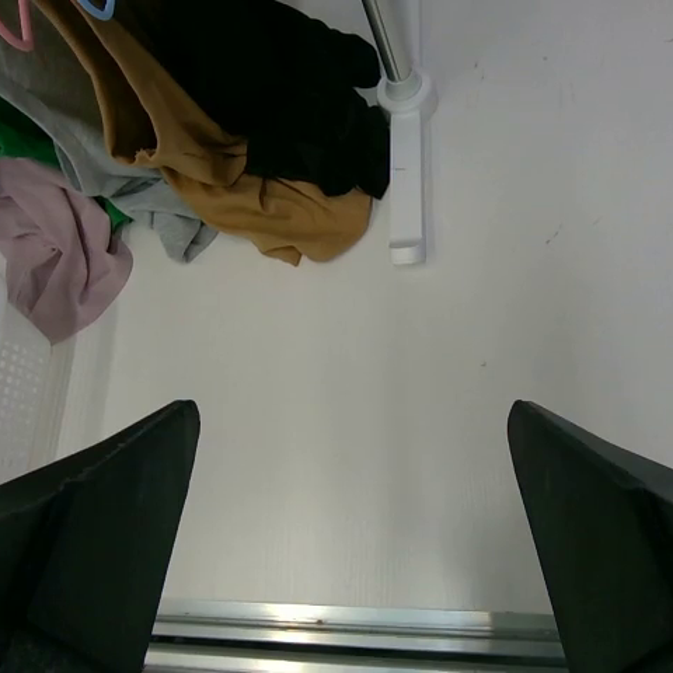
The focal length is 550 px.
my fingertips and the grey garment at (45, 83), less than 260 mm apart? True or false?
false
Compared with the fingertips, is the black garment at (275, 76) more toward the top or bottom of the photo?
top
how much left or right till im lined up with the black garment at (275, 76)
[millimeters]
left: 70 mm
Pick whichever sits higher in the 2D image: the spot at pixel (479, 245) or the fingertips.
the spot at pixel (479, 245)
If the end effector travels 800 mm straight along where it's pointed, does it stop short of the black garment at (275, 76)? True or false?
false
